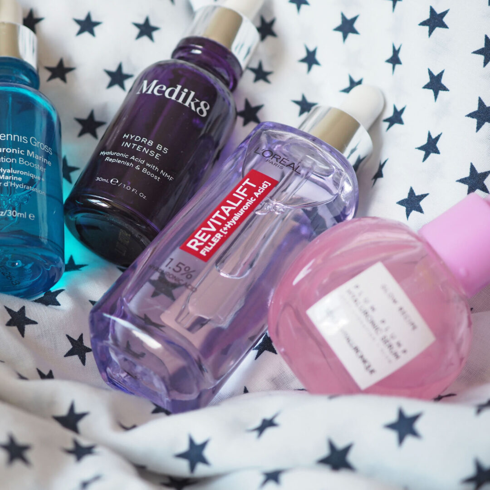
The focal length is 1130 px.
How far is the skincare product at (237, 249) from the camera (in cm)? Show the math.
Opposite edges: (372, 86), (126, 392)
Physical size ≈ 10.9 cm
Size in the image = √((372 − 126)² + (392 − 86)²) = 393 px
Distance = focal length × physical size / size in the image = 1130 × 10.9 / 393 = 31.3 cm
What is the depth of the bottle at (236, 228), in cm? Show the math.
Opposite edges: (367, 84), (123, 390)
Physical size ≈ 10.8 cm
Size in the image = √((367 − 123)² + (390 − 84)²) = 391 px
Distance = focal length × physical size / size in the image = 1130 × 10.8 / 391 = 31.2 cm
